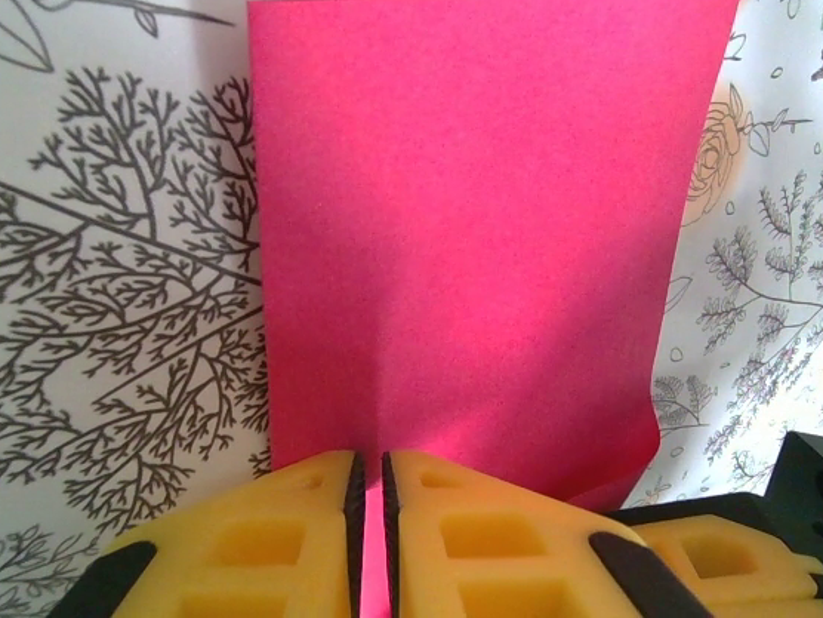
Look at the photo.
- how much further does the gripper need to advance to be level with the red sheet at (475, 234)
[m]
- 0.014 meters
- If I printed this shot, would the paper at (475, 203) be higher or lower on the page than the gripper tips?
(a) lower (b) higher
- b
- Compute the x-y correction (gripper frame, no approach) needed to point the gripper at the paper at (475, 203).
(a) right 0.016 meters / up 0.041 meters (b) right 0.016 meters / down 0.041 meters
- a
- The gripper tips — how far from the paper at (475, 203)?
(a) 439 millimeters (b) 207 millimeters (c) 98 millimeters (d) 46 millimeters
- d
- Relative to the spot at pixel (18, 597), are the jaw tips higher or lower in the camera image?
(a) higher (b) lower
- a
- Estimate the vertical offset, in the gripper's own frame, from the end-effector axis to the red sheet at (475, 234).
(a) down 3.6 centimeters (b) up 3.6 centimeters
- b
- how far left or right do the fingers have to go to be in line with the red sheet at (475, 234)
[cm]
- right 1.6 centimeters
